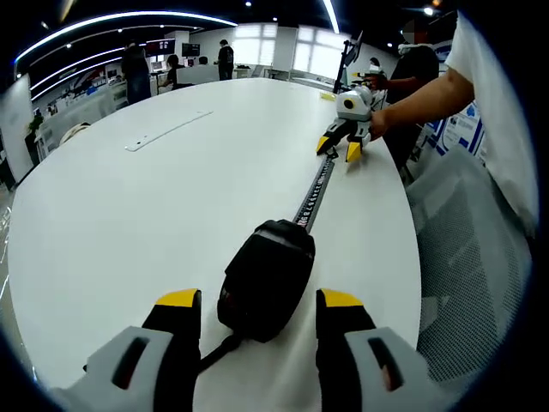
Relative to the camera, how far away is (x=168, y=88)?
2.563 metres

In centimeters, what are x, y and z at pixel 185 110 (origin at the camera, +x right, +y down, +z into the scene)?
(-27.6, -33.3, 50.3)

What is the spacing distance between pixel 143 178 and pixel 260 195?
0.637 ft

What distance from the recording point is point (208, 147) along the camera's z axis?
1.073 feet

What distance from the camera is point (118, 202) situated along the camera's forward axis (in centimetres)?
20.1

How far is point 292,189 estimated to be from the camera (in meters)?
0.265

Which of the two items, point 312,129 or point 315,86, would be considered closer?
point 312,129

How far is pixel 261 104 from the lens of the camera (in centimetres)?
61.7

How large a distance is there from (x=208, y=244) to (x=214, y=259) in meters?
0.020

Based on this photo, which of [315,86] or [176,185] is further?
[315,86]

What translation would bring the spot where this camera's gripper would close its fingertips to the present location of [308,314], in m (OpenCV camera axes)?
(0.034, 0.039, 0.028)

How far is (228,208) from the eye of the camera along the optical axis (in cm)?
22.3

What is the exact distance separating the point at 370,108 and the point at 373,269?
1.125ft

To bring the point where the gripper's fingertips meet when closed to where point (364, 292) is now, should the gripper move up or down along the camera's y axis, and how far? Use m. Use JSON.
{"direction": "down", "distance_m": 0.032}

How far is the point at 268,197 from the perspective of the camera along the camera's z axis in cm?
24.5

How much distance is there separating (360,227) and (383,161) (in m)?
0.302

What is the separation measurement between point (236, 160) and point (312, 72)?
5559mm

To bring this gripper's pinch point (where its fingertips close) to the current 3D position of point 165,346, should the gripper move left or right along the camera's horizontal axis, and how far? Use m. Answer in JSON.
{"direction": "left", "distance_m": 0.044}

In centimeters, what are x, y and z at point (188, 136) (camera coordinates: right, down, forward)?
(-17.7, -16.1, 35.6)

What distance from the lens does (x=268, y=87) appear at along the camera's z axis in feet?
3.265

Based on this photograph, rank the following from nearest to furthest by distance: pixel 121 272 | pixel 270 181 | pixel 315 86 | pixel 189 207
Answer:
pixel 121 272 < pixel 189 207 < pixel 270 181 < pixel 315 86

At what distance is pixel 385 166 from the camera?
1.293 feet

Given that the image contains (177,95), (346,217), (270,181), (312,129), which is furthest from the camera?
(177,95)

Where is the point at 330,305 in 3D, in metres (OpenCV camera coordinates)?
(0.036, 0.055, 0.089)

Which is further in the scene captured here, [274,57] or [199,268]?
[274,57]

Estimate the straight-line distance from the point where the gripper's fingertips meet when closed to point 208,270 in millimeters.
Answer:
77
